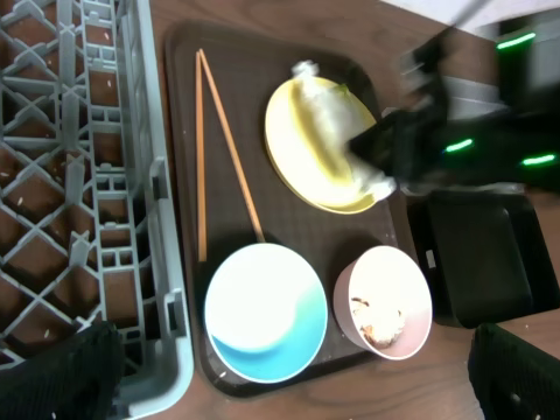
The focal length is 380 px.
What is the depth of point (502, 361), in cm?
8.1
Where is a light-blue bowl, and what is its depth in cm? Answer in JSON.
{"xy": [264, 315], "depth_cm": 37.4}
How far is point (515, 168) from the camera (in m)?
0.273
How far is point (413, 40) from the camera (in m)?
0.675
